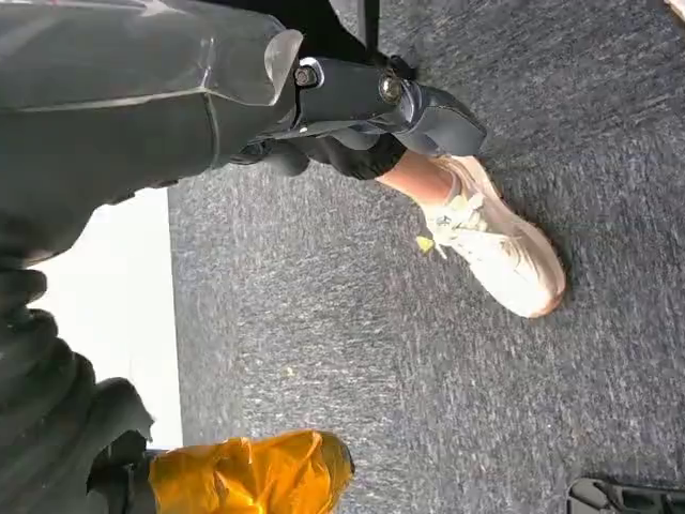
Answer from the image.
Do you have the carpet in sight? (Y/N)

Y

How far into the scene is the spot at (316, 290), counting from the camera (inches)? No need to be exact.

32 inches

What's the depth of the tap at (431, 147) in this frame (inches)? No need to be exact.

This image doesn't seem to have a tap in it.

